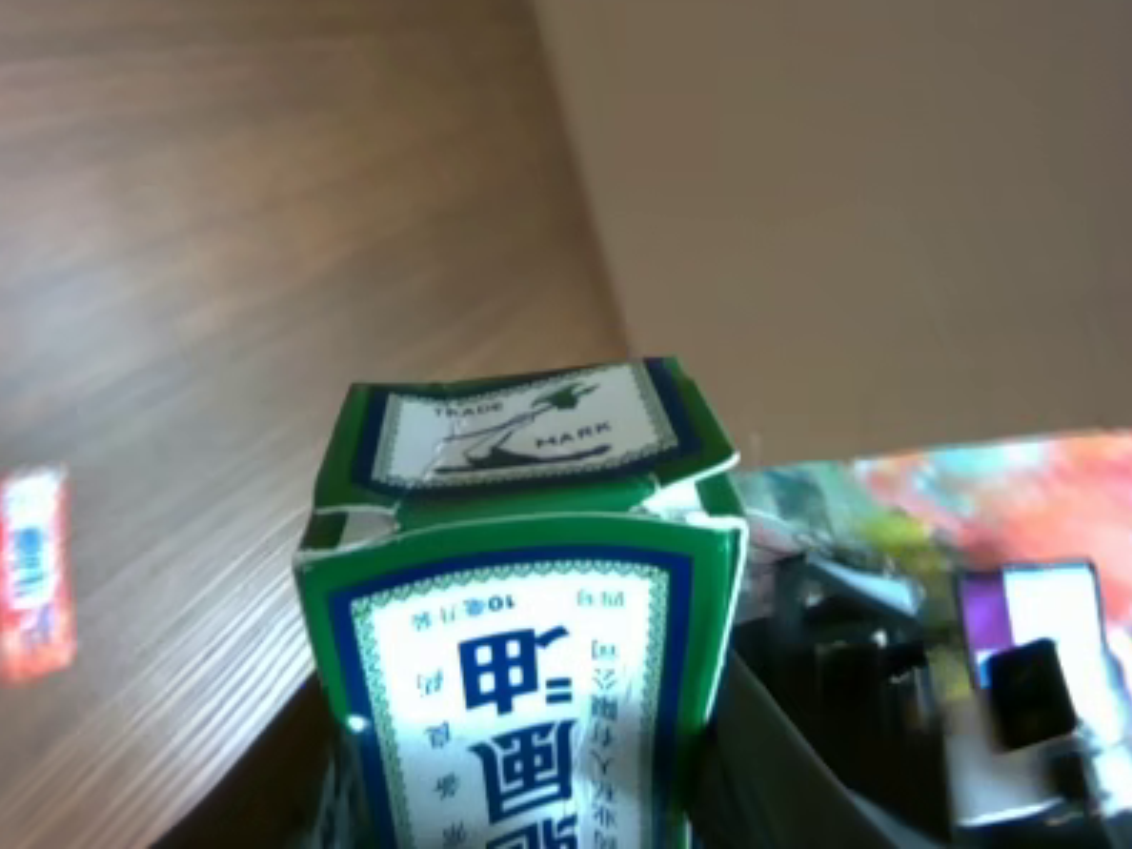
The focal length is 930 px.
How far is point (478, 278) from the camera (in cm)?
75.1
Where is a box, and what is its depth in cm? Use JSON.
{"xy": [518, 564], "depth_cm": 6.6}
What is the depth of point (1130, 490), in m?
2.469
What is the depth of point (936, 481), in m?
2.674
